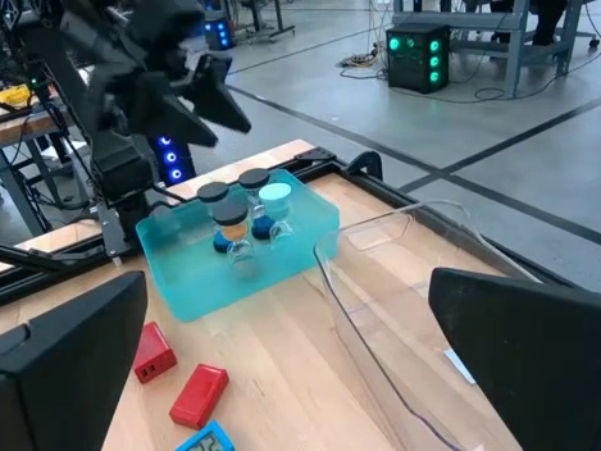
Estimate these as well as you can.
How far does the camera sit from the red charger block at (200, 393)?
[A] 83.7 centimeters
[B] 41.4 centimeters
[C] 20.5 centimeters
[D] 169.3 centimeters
B
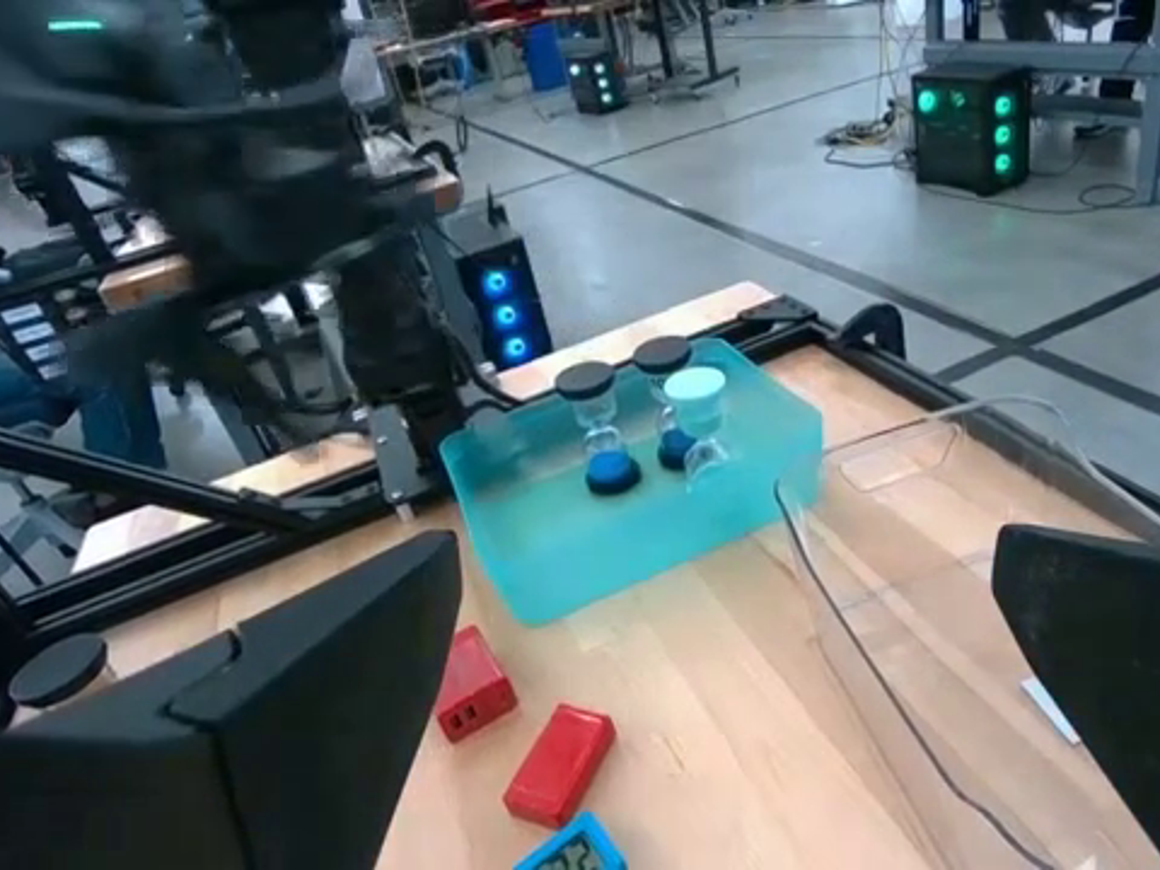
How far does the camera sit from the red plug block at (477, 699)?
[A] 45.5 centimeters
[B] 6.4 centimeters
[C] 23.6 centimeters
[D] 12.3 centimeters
A
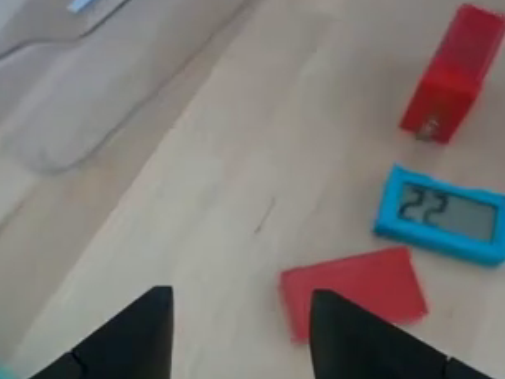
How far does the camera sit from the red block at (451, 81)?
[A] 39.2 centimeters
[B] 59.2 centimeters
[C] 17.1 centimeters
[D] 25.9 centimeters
D
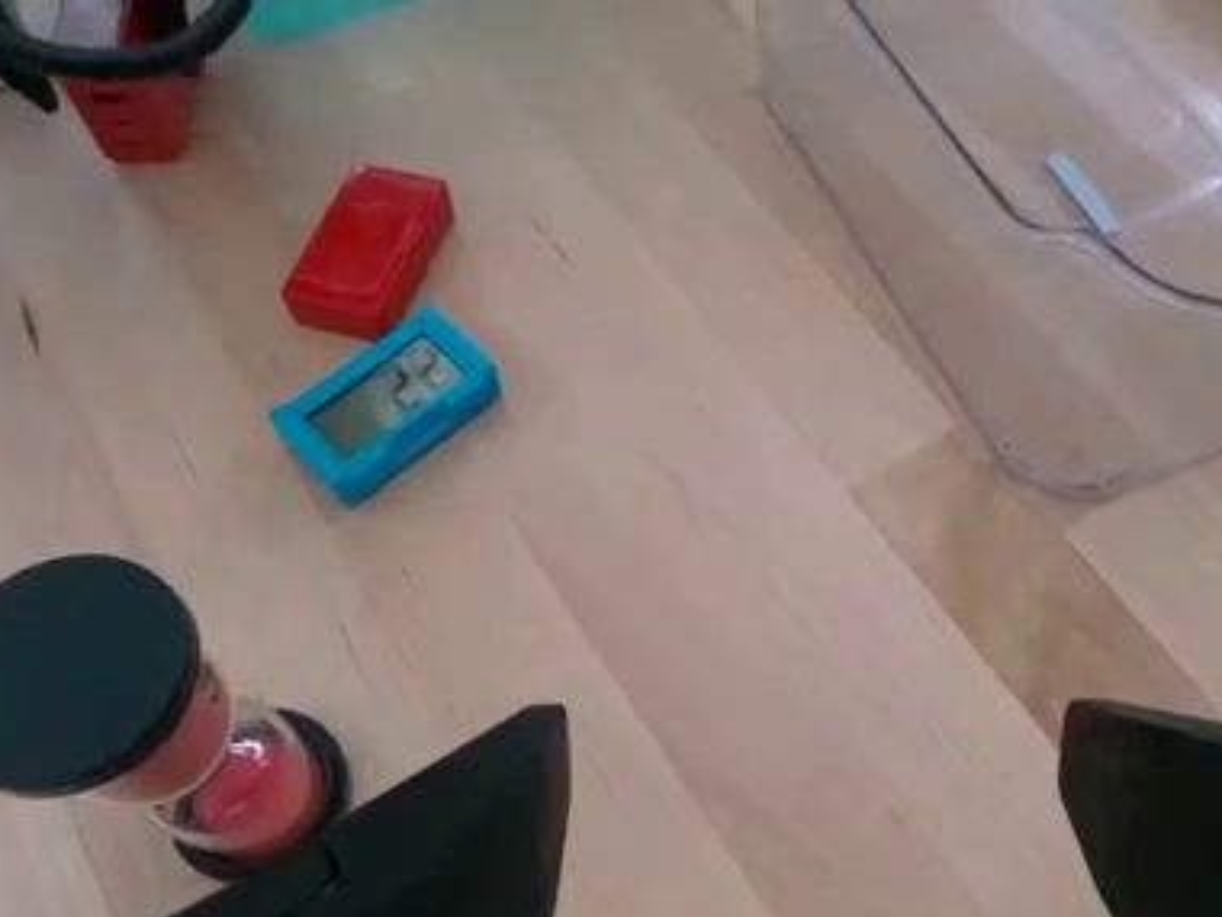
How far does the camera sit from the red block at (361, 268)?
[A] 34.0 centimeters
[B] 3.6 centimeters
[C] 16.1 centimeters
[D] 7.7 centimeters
A
